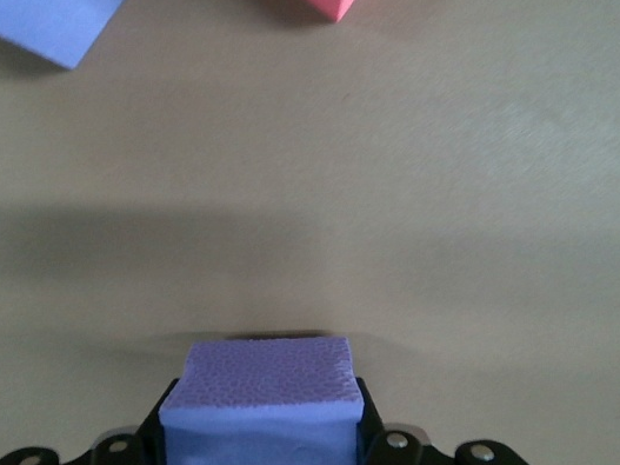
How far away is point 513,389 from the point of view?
0.654ft

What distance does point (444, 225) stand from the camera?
193 mm

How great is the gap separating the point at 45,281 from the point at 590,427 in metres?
0.25

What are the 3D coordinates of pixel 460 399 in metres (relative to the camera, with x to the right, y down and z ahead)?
(0.066, 0.073, 0.200)

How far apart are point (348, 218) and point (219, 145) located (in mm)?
62

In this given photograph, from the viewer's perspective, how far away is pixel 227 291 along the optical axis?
19.3cm

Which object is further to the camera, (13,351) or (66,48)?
(13,351)

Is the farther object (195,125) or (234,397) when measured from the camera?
(195,125)

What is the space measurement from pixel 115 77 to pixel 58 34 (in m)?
0.03

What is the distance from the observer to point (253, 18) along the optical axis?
0.18m

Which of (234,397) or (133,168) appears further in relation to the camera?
(133,168)

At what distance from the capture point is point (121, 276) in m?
0.19

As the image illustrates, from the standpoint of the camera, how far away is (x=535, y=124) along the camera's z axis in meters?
0.19

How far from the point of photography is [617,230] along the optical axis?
0.19 meters

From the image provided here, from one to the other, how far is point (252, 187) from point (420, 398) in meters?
0.12

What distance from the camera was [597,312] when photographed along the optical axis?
0.20 m

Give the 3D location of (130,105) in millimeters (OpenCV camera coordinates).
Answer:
(-76, -53, 189)

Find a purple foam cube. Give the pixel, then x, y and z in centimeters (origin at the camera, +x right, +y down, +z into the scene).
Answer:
[261,424], at (-1.3, 5.2, 12.2)
